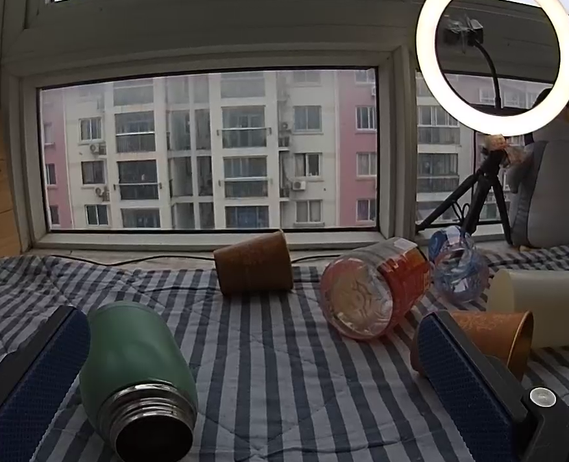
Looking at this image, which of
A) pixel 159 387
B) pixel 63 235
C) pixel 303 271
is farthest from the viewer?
pixel 63 235

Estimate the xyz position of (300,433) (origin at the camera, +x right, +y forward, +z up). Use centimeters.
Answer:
(1.2, 24.4, -13.6)

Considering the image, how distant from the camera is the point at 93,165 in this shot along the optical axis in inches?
26.33

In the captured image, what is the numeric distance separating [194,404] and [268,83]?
0.548 metres

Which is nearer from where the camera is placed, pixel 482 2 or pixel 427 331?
pixel 427 331

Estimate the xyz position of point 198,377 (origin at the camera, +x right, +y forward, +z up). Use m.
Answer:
(-0.068, 0.306, -0.121)

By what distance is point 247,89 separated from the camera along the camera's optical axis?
2.103 feet

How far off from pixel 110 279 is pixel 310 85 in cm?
44.0

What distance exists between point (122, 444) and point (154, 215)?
55.4 cm

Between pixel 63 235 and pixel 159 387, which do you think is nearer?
pixel 159 387

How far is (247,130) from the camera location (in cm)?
66.0

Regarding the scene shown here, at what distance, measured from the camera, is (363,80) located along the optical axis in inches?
25.24

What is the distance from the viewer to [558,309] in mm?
285

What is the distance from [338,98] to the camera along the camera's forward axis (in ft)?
2.129

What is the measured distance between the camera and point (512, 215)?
63.1 cm

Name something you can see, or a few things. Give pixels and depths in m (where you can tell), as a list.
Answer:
- green steel flask cup (136, 379): 0.204 m
- blue-and-white striped quilt (292, 405): 0.274 m
- clear blue bottle (460, 268)
- orange-labelled clear jar (373, 298)

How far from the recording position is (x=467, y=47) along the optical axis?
53.1cm

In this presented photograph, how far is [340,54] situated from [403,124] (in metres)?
0.152
